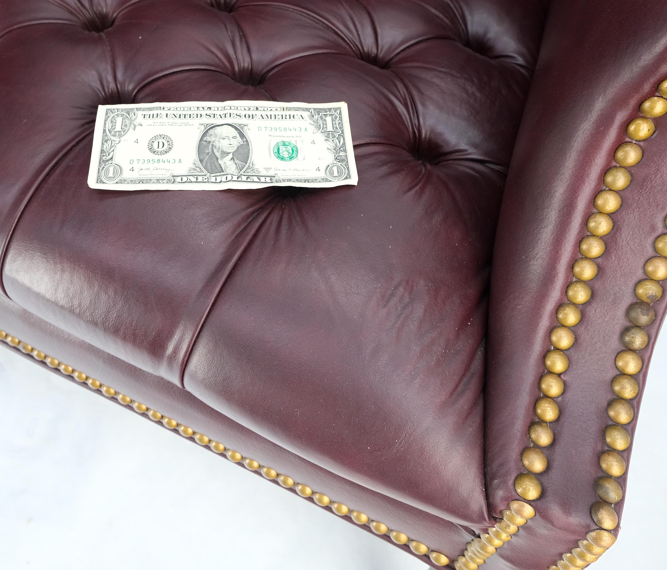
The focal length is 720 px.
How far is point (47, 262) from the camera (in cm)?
40.4
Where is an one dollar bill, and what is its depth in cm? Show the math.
Pixel: (222, 145)
Endpoints: (94, 147), (350, 143)
Size in the image = sqrt((350 - 94)^2 + (147 - 143)^2) = 256 px
Physical size: about 15.5 cm
Distance = focal length * physical size / size in the image = 720 * 15.5 / 256 = 43.6 cm
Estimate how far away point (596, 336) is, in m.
0.360
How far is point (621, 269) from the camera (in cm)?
35.5
